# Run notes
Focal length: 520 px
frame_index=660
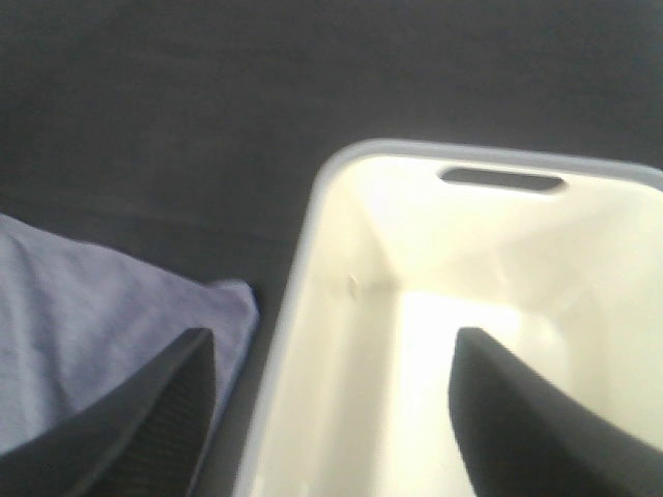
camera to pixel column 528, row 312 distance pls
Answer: It's about 19.7 inches away.
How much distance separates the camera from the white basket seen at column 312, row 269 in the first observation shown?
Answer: Somewhere near 13.2 inches.
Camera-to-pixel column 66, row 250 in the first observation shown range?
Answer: I'd estimate 21.7 inches.
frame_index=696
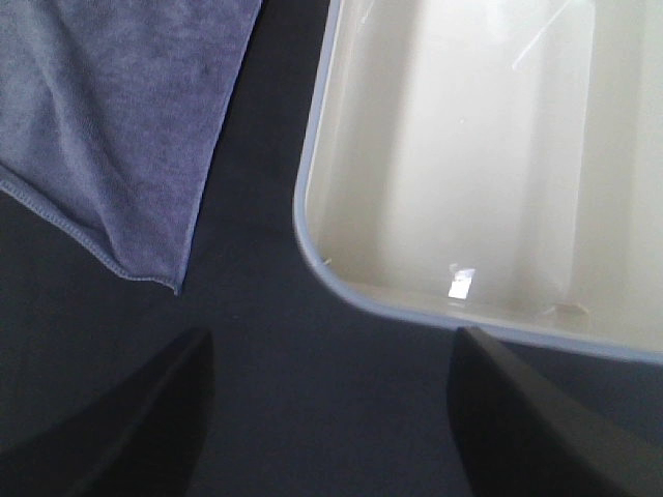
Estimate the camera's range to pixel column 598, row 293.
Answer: 17.5 inches.
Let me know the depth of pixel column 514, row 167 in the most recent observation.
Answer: The camera is 18.0 inches from pixel column 514, row 167 in the most recent observation.
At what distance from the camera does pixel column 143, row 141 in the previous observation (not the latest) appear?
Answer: I'd say 24.7 inches.
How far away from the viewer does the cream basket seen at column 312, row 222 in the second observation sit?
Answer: 17.2 inches or so.
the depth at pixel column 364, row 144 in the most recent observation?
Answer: Depth: 17.6 inches.
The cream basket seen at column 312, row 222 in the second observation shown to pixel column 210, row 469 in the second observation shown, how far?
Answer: It's about 8.2 inches.
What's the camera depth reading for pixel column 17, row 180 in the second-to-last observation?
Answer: 23.7 inches.
